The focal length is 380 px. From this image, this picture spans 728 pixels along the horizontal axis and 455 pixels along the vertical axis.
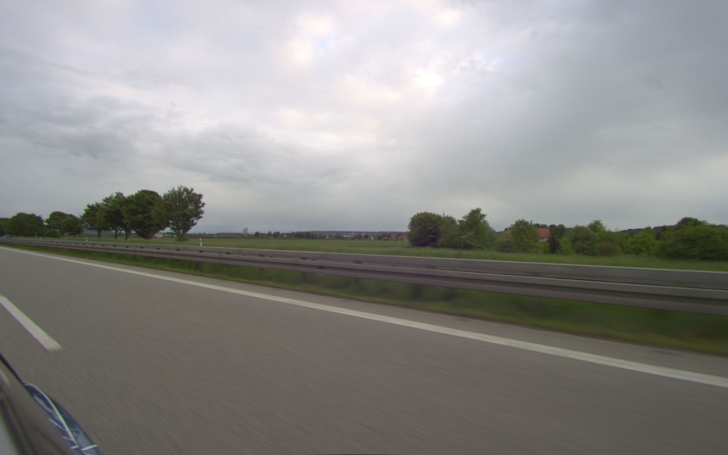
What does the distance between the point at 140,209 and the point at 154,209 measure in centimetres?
251

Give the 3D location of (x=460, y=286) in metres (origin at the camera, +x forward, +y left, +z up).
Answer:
(6.90, -1.86, -1.06)

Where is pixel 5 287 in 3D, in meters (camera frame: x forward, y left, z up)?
(10.42, 9.72, -1.65)

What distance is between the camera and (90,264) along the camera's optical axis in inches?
712

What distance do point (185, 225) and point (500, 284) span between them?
67.5 meters

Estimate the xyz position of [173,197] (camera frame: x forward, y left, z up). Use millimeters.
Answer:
(64355, 31395, 4723)

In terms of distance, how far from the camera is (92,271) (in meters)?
14.7

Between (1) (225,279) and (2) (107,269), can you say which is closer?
(1) (225,279)

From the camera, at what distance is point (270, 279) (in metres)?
11.4

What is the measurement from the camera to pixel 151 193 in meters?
79.7

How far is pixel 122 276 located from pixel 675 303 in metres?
14.6

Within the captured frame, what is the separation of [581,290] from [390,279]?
139 inches

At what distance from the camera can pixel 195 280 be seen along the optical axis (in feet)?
38.7

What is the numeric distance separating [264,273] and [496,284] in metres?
6.99

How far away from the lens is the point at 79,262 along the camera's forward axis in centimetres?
1902

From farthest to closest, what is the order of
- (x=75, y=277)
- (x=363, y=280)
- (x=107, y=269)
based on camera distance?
(x=107, y=269) > (x=75, y=277) > (x=363, y=280)

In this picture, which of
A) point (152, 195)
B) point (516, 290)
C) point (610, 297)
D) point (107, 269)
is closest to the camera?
point (610, 297)

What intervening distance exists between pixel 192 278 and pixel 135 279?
1779mm

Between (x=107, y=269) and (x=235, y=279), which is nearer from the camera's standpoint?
(x=235, y=279)

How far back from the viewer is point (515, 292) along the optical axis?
626 cm

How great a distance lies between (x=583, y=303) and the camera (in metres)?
6.38

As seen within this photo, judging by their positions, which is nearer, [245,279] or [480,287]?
[480,287]

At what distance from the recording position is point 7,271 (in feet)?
49.2
